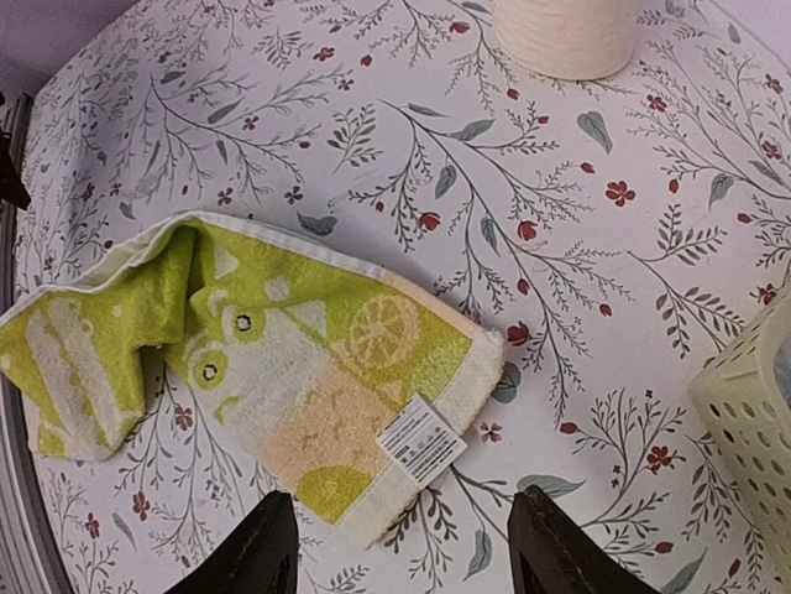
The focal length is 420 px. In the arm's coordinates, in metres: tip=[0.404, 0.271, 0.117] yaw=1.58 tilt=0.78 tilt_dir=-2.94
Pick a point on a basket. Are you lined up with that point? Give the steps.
Basket: at (754, 422)
Going straight down, the gripper lands at: (441, 471)
Error right in the picture ~ 0.130 m
Error up in the picture ~ 0.006 m
Picture right, in the arm's axes = (cos(yaw), sin(yaw)) = (cos(1.58), sin(1.58)) = (-0.009, 1.000)
Picture up, in the arm's axes = (-sin(yaw), cos(yaw)) = (-1.000, -0.009)
Move = error right * picture right + error up * picture up = 0.130 * (-0.009, 1.000) + 0.006 * (-1.000, -0.009) = (-0.007, 0.130) m
Target = tip + move = (0.404, 0.271) + (-0.007, 0.130) = (0.397, 0.401) m
Length of the move = sqrt((-0.007)**2 + 0.130**2) = 0.130 m
Lined up (within 0.02 m)? 0.130 >= 0.02, so no
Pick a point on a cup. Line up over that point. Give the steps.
Cup: at (571, 31)
Going straight down, the gripper lands at: (441, 471)
Error right in the picture ~ 0.095 m
Error up in the picture ~ 0.221 m
Picture right, in the arm's axes = (cos(yaw), sin(yaw)) = (cos(1.58), sin(1.58)) = (-0.009, 1.000)
Picture up, in the arm's axes = (-sin(yaw), cos(yaw)) = (-1.000, -0.009)
Move = error right * picture right + error up * picture up = 0.095 * (-0.009, 1.000) + 0.221 * (-1.000, -0.009) = (-0.222, 0.093) m
Target = tip + move = (0.404, 0.271) + (-0.222, 0.093) = (0.182, 0.364) m
Length of the move = sqrt((-0.222)**2 + 0.093**2) = 0.241 m
Lined up already (within 0.02 m)? 0.241 >= 0.02, so no
